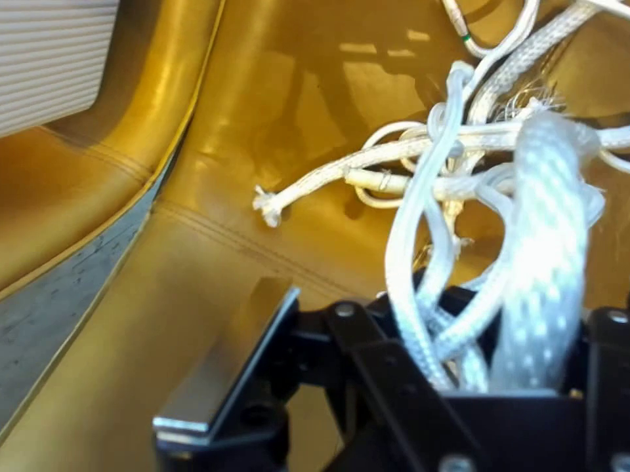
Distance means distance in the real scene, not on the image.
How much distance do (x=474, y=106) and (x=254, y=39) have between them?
0.162 m

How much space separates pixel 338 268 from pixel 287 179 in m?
0.081

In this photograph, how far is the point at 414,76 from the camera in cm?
33.2

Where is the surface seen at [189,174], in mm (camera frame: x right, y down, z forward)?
(-99, -49, 389)

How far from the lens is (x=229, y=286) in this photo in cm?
35.1

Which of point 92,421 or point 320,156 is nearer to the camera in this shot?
point 92,421

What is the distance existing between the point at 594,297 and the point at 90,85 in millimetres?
415

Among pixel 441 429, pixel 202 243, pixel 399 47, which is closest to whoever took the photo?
pixel 441 429

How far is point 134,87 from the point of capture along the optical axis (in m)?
0.374

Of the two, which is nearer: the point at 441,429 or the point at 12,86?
the point at 441,429

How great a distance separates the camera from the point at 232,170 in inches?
15.12

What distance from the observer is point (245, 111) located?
14.49 inches

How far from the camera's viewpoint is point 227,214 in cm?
38.3

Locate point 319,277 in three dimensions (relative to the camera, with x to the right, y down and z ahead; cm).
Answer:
(0.4, 3.3, 38.3)

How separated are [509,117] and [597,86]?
0.058 metres

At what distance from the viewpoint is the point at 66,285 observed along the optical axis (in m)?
0.563

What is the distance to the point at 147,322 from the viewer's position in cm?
31.0

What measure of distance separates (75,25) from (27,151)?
100mm

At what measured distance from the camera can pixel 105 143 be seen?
0.376m

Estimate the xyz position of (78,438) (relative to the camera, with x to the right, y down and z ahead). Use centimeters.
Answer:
(-11.8, 10.2, 24.9)

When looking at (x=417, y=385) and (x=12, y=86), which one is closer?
(x=417, y=385)

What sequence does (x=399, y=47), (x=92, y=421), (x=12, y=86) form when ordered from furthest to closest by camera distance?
(x=399, y=47) → (x=12, y=86) → (x=92, y=421)
